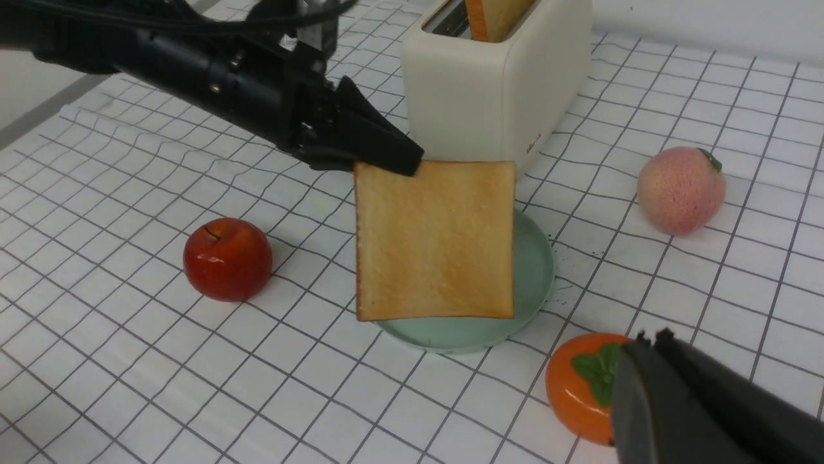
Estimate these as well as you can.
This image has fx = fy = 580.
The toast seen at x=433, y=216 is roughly 11 centimeters across.
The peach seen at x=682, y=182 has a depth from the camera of 51 centimeters.
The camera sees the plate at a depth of 52 centimeters.
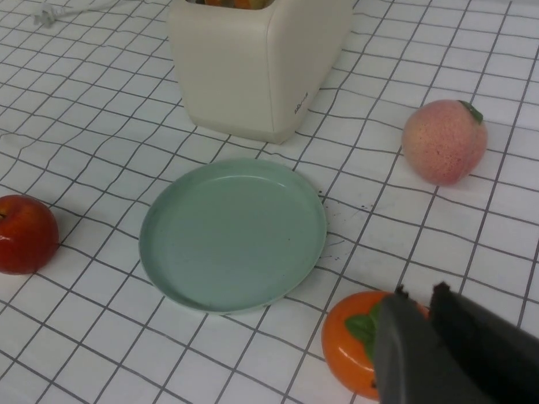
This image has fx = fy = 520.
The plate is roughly 19 centimeters across.
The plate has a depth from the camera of 53 centimeters.
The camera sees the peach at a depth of 47 centimeters.
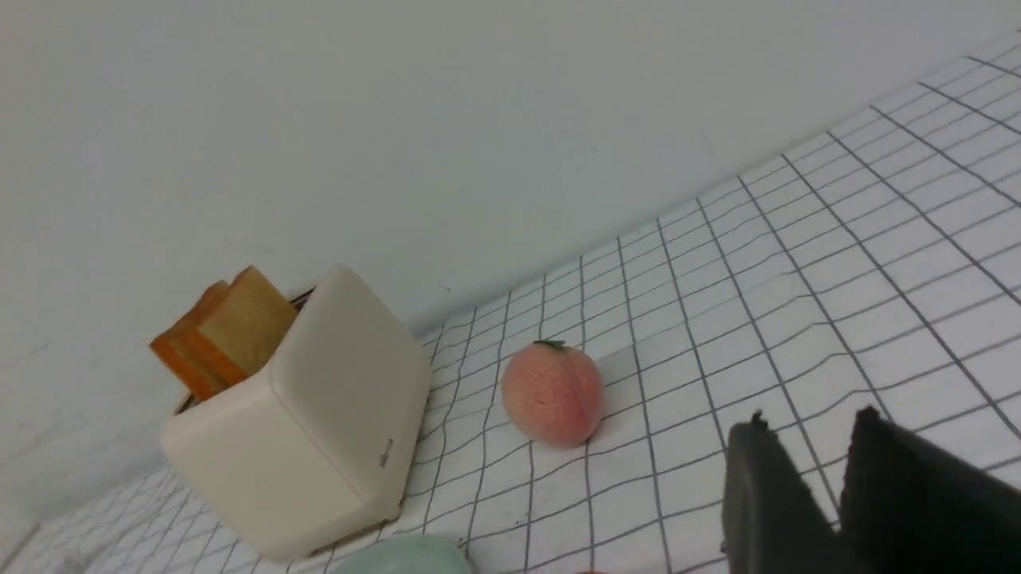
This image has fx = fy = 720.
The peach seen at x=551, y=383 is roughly 7 centimeters across.
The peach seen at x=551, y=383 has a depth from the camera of 49 centimeters.
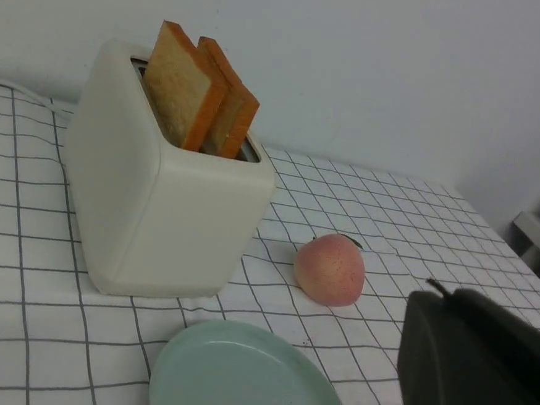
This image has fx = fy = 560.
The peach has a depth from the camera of 60 centimeters.
